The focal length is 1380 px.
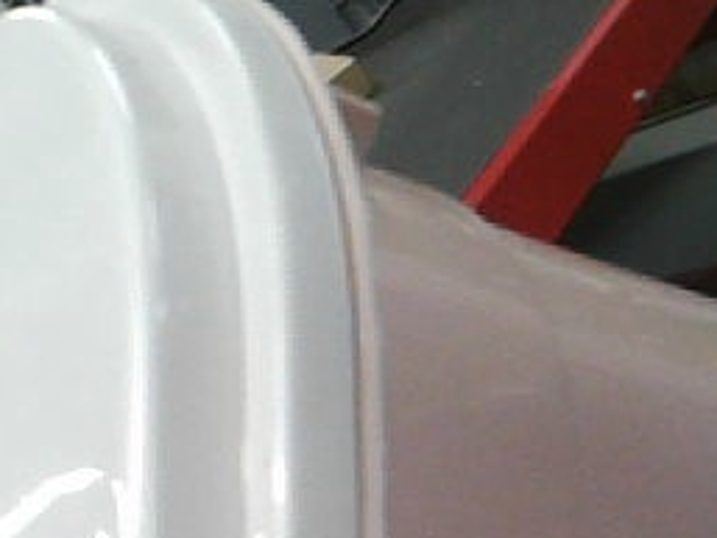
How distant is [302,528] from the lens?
126 millimetres

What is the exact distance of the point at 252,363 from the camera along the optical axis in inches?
5.35

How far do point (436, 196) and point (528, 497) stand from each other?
0.155 feet

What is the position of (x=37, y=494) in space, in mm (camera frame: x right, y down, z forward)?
(-33, 23, 140)

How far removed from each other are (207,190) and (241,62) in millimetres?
18

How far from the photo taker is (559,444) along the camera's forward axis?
183 millimetres

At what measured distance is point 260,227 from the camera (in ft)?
0.473

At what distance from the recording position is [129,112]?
0.513 ft

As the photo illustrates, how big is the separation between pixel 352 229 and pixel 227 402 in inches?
0.98

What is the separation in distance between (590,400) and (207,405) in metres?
0.076

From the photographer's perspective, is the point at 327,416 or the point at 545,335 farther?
the point at 545,335

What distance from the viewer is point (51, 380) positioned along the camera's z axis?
0.484 ft

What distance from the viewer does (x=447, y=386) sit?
6.40 inches

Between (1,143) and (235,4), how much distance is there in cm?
3.6

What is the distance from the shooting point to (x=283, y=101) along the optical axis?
0.155 meters

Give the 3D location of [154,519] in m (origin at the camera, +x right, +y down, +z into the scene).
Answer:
(-0.018, 0.023, 0.124)

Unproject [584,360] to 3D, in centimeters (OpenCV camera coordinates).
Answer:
(3.1, 1.3, 19.8)

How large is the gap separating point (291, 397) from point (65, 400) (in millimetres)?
26

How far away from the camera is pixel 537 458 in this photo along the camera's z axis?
0.583 ft
